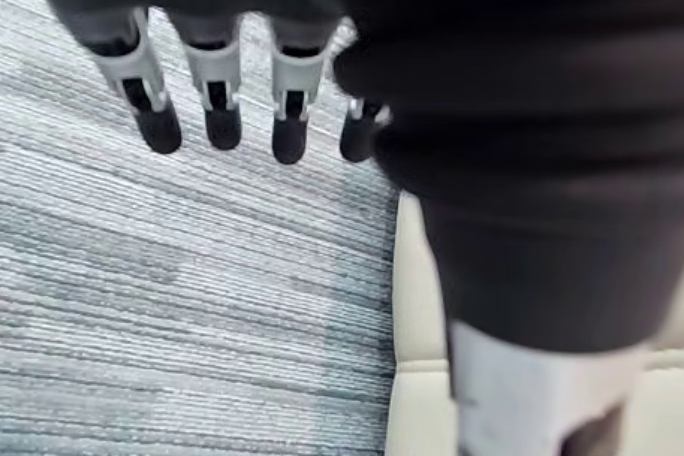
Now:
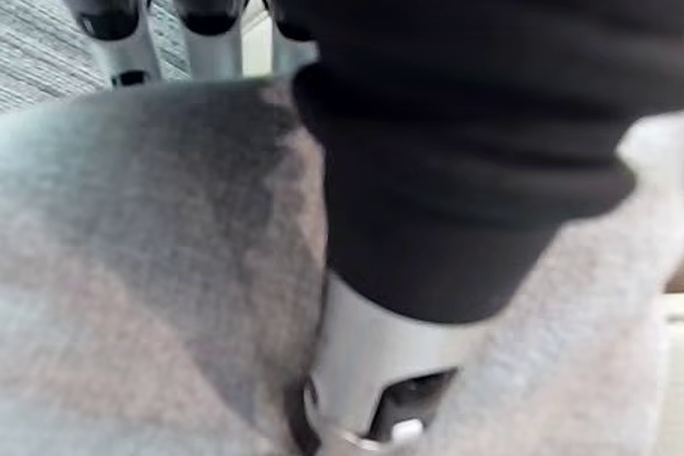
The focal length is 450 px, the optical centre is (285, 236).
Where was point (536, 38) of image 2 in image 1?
on the gripper
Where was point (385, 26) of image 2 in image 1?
on the gripper
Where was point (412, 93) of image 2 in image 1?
on the gripper
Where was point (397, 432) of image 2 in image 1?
on the gripper
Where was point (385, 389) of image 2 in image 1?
on the gripper
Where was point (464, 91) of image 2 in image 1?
on the gripper
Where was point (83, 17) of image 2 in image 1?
on the gripper
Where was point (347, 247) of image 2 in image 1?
on the gripper
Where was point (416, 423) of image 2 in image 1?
on the gripper
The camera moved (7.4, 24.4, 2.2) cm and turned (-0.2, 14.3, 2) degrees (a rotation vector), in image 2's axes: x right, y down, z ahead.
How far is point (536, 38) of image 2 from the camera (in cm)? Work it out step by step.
Match in image 1: it moves with the camera, so can't triangulate
Estimated depth: about 4.5 cm
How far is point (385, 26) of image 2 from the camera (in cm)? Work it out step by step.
Match in image 1: it moves with the camera, so can't triangulate
Estimated depth: about 5.0 cm
